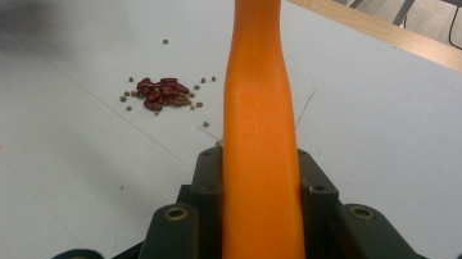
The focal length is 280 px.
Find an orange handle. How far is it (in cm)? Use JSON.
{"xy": [263, 236], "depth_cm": 7.5}
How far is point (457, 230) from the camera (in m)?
0.211
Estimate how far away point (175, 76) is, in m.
0.287
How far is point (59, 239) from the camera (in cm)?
18.5
